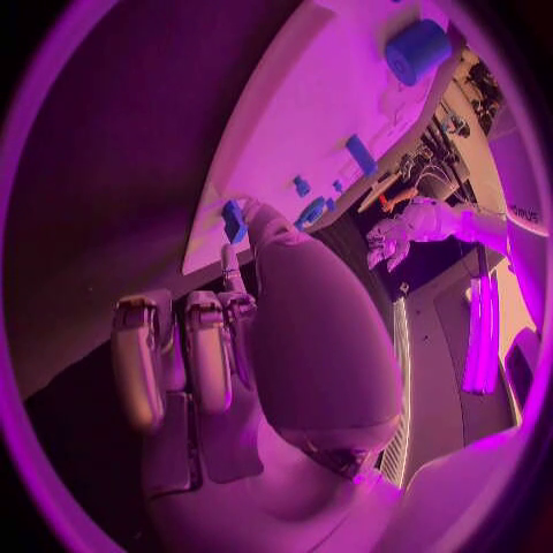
Which sits further from the lens, the spot at (354, 171) or the spot at (275, 181)?
The spot at (354, 171)
Which is at a greater distance from the camera, the spot at (159, 227) or the spot at (177, 176)?
The spot at (159, 227)
How far off is the spot at (148, 216) from whoever took this picture?
82 mm
At what distance from the camera does the spot at (205, 167) appear?
86 mm
From this vantage point, how far off is the spot at (247, 149)?
71 mm
